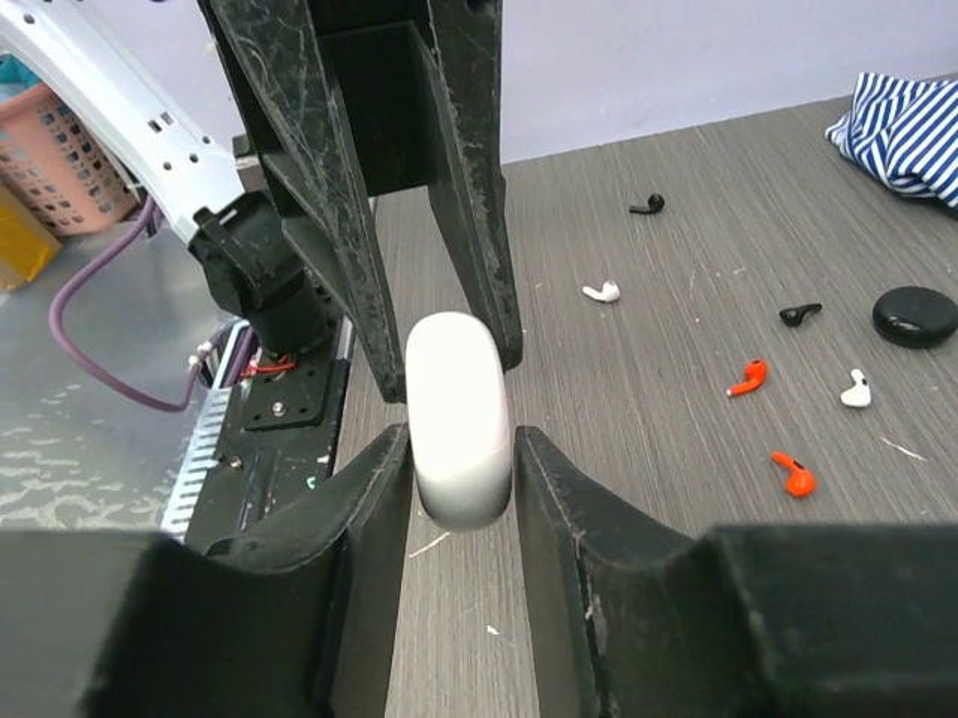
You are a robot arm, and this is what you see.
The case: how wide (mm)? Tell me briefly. 20 millimetres, roughly.
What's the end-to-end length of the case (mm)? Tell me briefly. Probably 46 millimetres.
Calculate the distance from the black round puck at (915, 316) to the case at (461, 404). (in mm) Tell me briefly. Roughly 411 millimetres.
